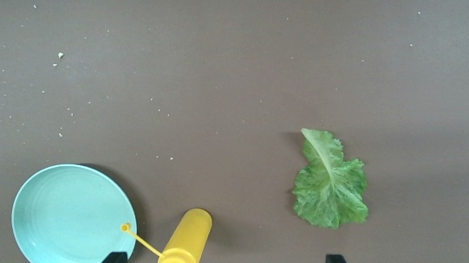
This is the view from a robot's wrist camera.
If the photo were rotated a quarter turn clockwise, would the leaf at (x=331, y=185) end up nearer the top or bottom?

bottom

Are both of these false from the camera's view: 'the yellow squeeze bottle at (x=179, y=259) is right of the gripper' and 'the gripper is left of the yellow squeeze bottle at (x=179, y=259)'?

yes

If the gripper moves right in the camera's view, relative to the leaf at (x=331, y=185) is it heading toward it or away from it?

toward it

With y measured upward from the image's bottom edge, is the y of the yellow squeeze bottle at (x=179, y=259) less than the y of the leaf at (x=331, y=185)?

yes

